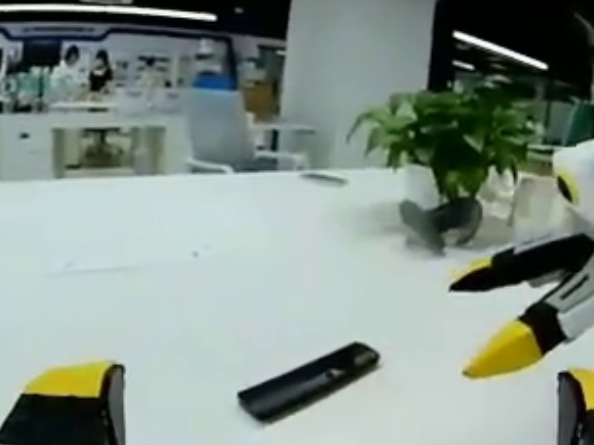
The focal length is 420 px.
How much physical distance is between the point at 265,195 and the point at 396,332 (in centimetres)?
63.7

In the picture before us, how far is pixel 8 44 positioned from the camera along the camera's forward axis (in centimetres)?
375.6

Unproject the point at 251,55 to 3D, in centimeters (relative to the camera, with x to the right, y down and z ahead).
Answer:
(-57.0, -195.1, 462.7)

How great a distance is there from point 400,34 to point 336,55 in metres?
0.586

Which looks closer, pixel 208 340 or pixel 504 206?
pixel 208 340

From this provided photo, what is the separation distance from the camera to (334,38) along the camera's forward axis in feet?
9.575

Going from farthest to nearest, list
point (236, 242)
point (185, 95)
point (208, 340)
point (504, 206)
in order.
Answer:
1. point (185, 95)
2. point (504, 206)
3. point (236, 242)
4. point (208, 340)

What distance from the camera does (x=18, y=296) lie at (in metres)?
0.442

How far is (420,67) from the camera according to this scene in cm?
312.4

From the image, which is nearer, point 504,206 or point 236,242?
point 236,242

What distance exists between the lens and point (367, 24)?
2853 millimetres

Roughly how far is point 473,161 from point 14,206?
0.955 m

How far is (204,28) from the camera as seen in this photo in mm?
4672

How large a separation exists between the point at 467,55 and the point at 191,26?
3.361 meters

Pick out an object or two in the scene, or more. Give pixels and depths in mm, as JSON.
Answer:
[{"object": "slim black remote control", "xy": [308, 381], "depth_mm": 360}, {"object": "potted green plant", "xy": [453, 142], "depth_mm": 736}, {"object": "white table", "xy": [93, 289], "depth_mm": 500}]

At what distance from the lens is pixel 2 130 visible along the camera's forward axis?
1998 mm

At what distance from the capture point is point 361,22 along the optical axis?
111.37 inches

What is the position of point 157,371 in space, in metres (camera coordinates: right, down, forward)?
(-0.136, 0.146, 0.370)
